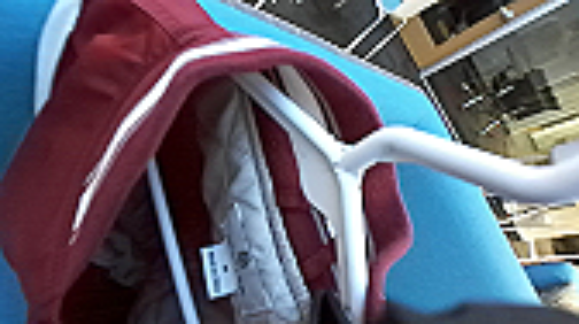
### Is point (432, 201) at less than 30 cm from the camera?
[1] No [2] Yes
1

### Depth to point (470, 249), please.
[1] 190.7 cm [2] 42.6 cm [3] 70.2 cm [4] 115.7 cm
3

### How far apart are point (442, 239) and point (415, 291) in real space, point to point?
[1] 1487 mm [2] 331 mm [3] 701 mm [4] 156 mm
4

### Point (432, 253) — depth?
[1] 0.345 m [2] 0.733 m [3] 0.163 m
2

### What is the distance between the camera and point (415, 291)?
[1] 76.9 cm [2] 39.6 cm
1

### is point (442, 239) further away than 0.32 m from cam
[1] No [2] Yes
2

